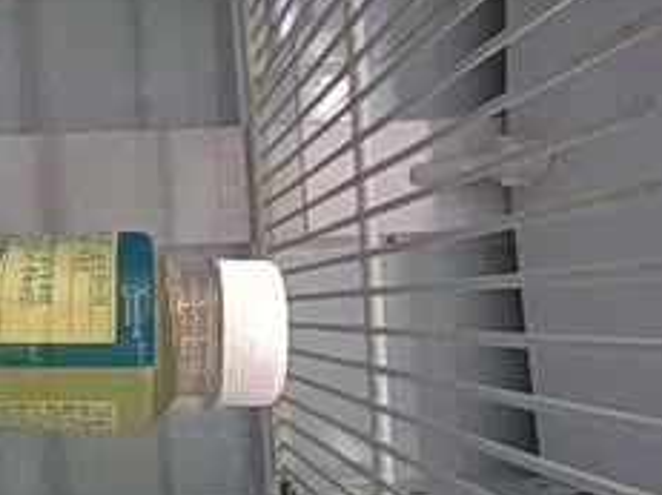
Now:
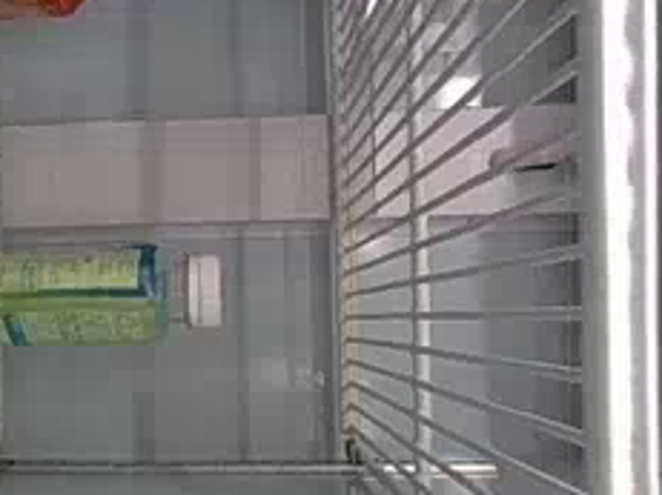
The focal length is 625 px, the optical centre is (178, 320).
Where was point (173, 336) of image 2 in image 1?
hidden
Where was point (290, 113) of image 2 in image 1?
[201, 125]
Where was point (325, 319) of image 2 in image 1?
hidden
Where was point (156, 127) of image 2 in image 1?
[54, 142]
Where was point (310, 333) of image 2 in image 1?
hidden
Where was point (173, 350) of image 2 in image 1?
hidden
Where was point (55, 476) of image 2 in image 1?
out of view
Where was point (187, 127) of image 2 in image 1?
[89, 141]
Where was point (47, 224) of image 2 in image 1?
out of view
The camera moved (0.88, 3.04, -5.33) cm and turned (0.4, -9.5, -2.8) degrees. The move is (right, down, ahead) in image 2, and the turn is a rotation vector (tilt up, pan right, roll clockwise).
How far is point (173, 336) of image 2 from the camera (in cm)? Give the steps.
Match in image 1: hidden, so can't triangulate
Estimated depth ~ 51.8 cm
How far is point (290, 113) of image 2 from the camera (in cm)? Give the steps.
Match in image 1: (201, 125)
Lens distortion: small
Without the rotation = (201, 125) rotated by (-0.4, 9.5, 2.8) degrees = (316, 130)
Parallax in x = 316 - 290 = 26 px
Pixels from centre = 316 - 178 = 138 px
Depth = (focal length * move right - pixels from centre * move ahead) / parallax = (625 * 0.88 - 138 * (-5.33)) / 26 = (550 - (-735.54)) / 26 = 1285.54 / 26 = 49.4 cm
